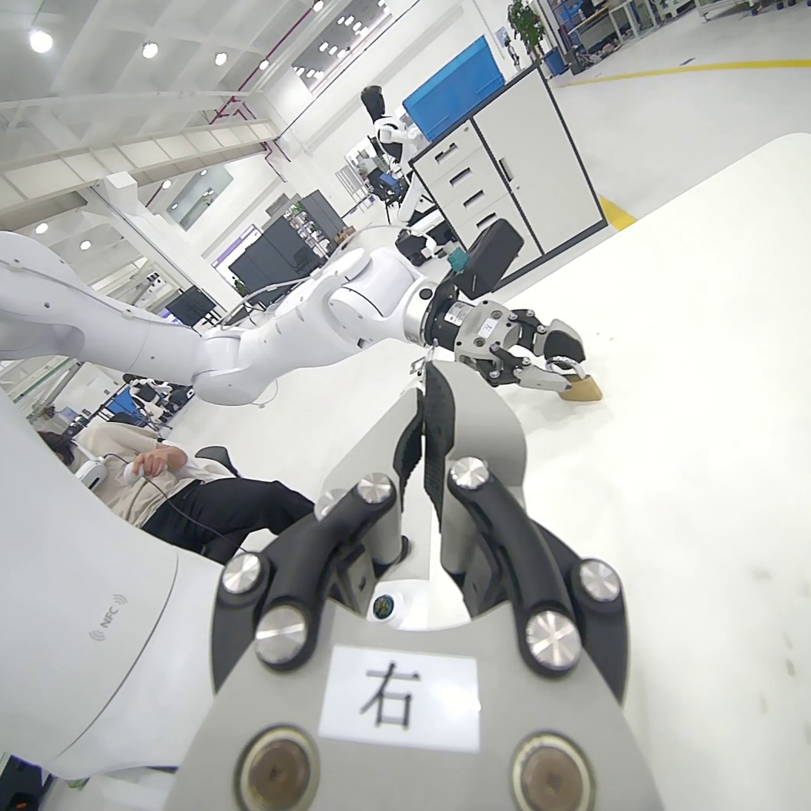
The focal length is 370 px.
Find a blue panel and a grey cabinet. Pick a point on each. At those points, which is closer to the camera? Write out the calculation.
Blue panel: pixel (454, 81), depth ~ 162.6 cm
Grey cabinet: pixel (523, 174), depth ~ 187.5 cm
Depths: 162.6 < 187.5
Closer to the camera: blue panel
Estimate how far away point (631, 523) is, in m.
0.275
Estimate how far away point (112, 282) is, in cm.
535.2
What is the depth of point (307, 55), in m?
5.481
